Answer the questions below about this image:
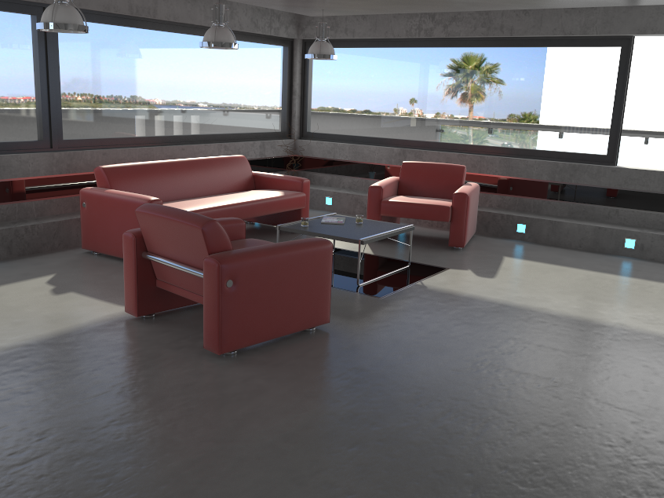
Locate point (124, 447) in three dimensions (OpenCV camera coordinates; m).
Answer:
(-1.00, 0.95, 3.31)

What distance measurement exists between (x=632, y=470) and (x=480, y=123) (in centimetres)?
665

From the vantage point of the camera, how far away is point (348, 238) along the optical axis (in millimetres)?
6283

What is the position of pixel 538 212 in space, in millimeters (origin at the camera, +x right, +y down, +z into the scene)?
(2631, -463, 8913)

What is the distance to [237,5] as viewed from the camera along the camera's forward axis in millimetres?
9318

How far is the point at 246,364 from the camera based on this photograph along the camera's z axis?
4.38 meters

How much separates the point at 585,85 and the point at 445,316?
14.8ft

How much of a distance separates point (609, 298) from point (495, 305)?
117 centimetres

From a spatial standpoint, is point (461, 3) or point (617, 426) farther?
point (461, 3)

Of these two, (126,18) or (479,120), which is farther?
(479,120)

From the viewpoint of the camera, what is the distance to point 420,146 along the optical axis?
32.2ft

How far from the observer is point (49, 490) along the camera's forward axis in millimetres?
2924

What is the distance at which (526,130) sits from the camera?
9030 mm

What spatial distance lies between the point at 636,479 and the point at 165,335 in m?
3.08

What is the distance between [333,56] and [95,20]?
2702mm

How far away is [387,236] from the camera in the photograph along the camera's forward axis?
6548 millimetres

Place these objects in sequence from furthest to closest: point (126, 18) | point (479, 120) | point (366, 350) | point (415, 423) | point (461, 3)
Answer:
point (479, 120) → point (126, 18) → point (461, 3) → point (366, 350) → point (415, 423)

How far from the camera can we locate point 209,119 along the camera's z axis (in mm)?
9414

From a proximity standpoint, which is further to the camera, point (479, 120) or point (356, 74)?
point (356, 74)

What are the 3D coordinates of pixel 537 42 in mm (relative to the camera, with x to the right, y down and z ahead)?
(2545, -2555, 8729)

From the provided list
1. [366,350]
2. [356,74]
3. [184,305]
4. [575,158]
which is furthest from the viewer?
[356,74]

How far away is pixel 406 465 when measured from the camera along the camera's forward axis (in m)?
3.27

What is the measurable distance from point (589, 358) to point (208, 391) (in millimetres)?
2589
